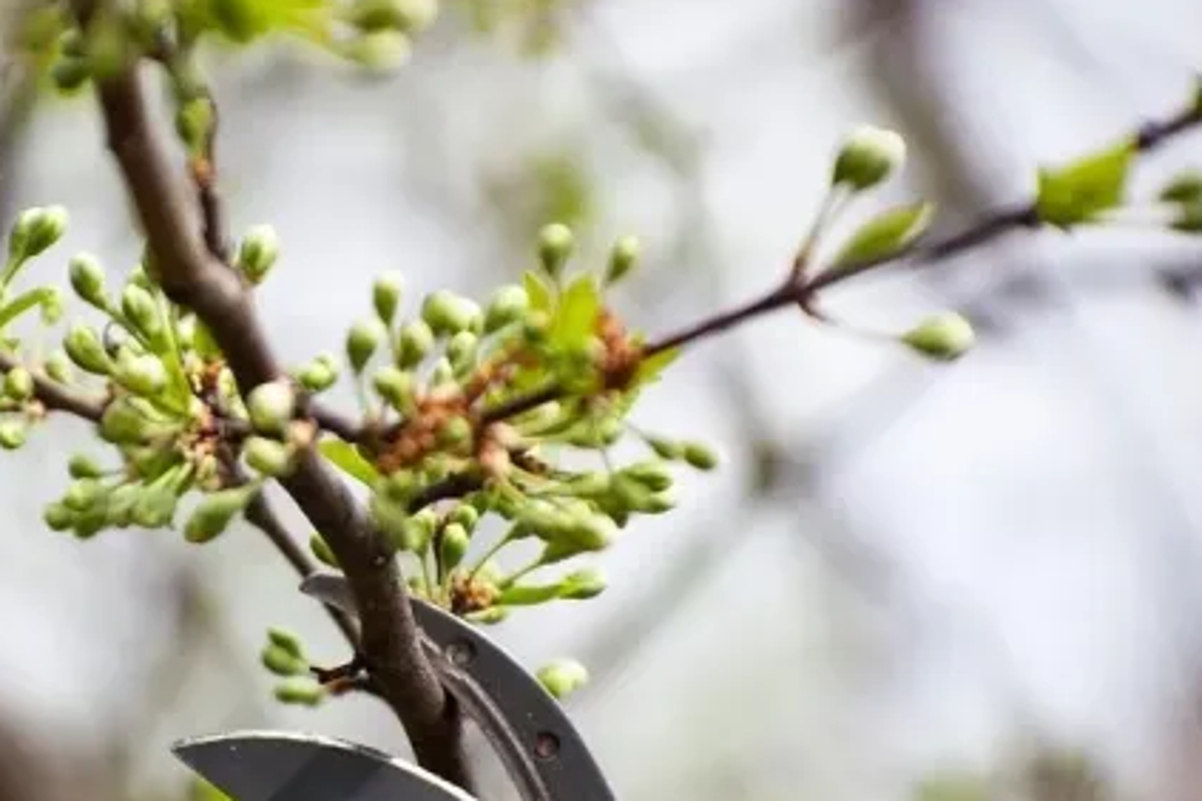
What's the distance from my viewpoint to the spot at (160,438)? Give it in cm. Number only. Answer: 37.9
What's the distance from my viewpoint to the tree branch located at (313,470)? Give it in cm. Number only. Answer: 37.2
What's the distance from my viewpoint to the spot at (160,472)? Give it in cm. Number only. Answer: 37.9
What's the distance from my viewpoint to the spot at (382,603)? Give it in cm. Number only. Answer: 38.6
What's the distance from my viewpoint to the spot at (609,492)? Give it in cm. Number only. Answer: 37.8
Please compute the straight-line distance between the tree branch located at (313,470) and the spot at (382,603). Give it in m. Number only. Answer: 0.024
